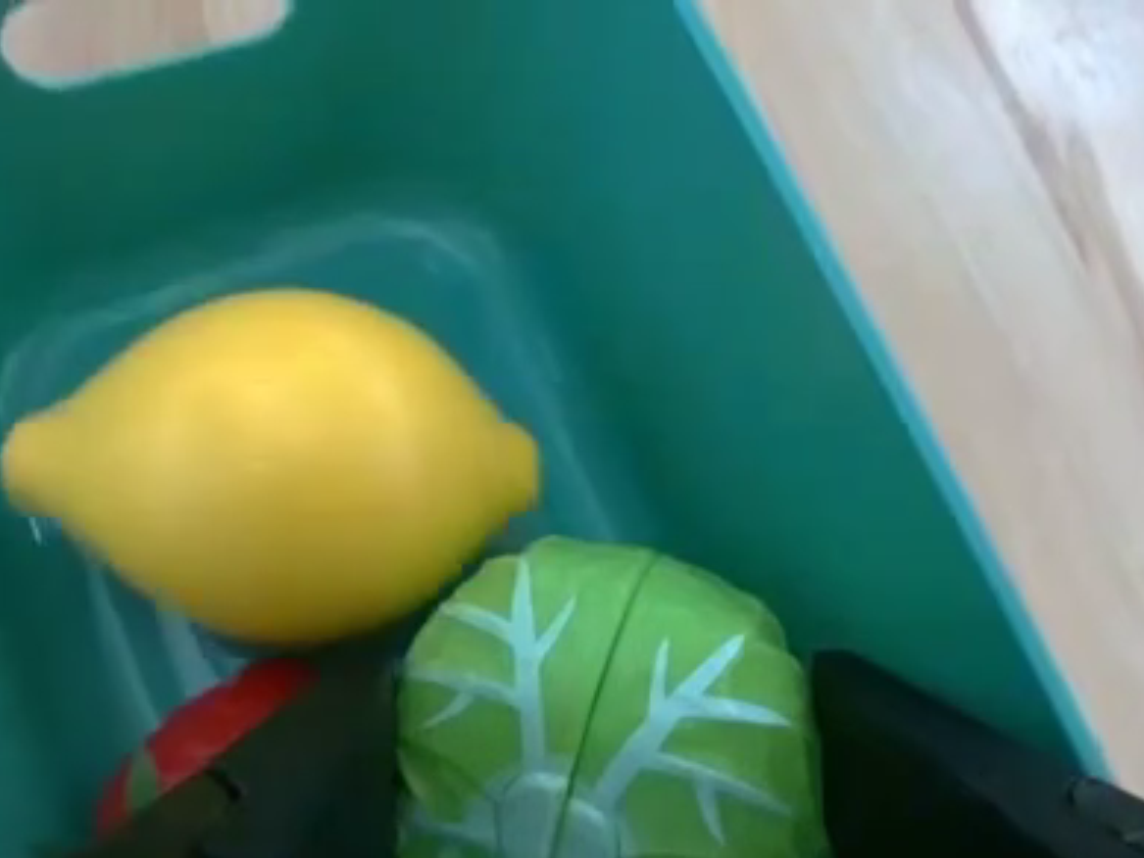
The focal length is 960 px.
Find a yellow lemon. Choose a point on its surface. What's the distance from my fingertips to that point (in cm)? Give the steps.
Where the fingertips would meet: at (628, 705), depth ~ 11.0 cm
Yellow lemon: at (280, 459), depth ~ 10.0 cm
Forward = object depth - fingertip depth = 10.0 - 11.0 = -1.0 cm
Right of the fingertips ~ -3.7 cm
Down from the fingertips ~ -2.7 cm
Straight-line distance = sqrt(forward**2 + right**2 + down**2) = sqrt((-1.0)**2 + (-3.7)**2 + (-2.7)**2) = 4.7 cm
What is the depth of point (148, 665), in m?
0.131
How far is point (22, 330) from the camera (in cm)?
13.4
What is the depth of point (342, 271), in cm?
14.7
